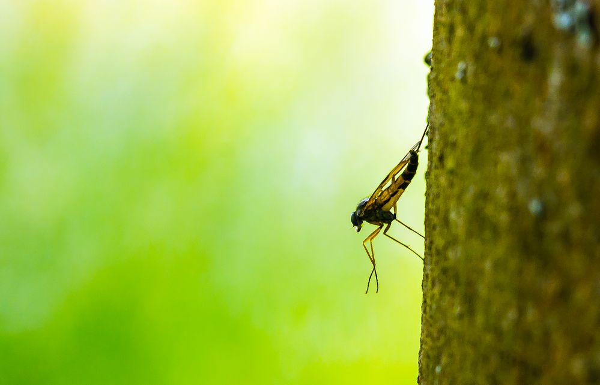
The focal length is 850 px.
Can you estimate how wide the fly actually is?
0.9 cm or so.
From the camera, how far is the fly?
Somewhere near 11.3 cm.
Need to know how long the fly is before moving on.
Looks like 2.4 cm.
